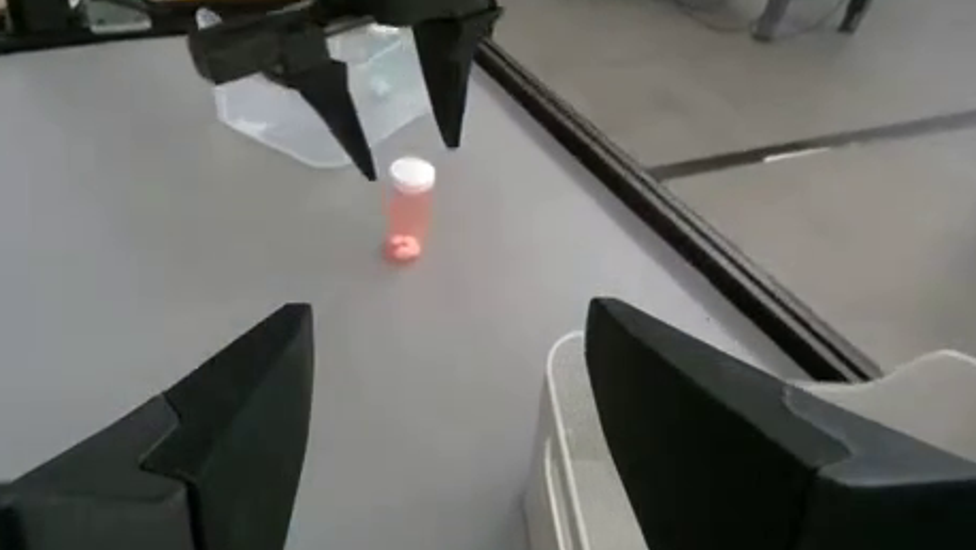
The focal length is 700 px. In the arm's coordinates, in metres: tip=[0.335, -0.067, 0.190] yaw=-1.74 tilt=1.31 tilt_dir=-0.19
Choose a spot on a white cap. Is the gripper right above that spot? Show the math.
White cap: pixel (412, 173)
Going straight down, the gripper lands: below the picture
Offset right in the picture: about 0.007 m
Offset up in the picture: about 0.257 m
Picture right, in the arm's axes = (cos(yaw), sin(yaw)) = (cos(-1.74), sin(-1.74)) = (-0.168, -0.986)
Picture up, in the arm's axes = (-sin(yaw), cos(yaw)) = (0.986, -0.168)
Move = offset right * picture right + offset up * picture up = 0.007 * (-0.168, -0.986) + 0.257 * (0.986, -0.168) = (0.252, -0.050) m
Target = tip + move = (0.335, -0.067) + (0.252, -0.050) = (0.587, -0.117) m
Distance to move = sqrt(0.252^2 + (-0.050)^2) = 0.257 m
Lined up (within 0.02 m)? 0.257 >= 0.02, so no
